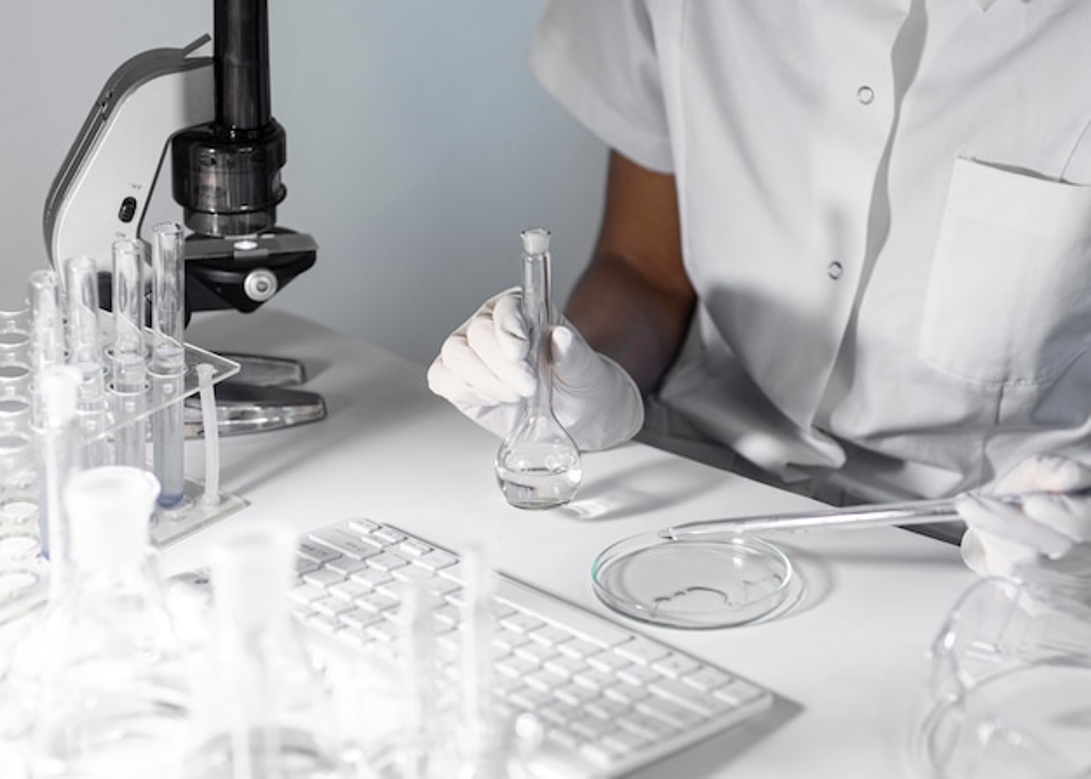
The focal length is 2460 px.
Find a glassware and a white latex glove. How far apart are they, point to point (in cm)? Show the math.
Glassware: pixel (169, 365), depth ≈ 115.6 cm
White latex glove: pixel (511, 379), depth ≈ 121.4 cm
Difference across the image ≈ 16.0 cm
Depth difference = 121.4 − 115.6 = 5.8 cm
Distance = √(difference across the image² + depth difference²) = √(16.0² + 5.8²) = 17.0 cm
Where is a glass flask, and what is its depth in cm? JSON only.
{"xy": [535, 427], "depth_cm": 121.4}
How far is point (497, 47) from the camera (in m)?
1.73
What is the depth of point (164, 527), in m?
1.18
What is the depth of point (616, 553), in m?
1.16
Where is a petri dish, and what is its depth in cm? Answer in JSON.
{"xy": [692, 579], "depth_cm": 114.1}
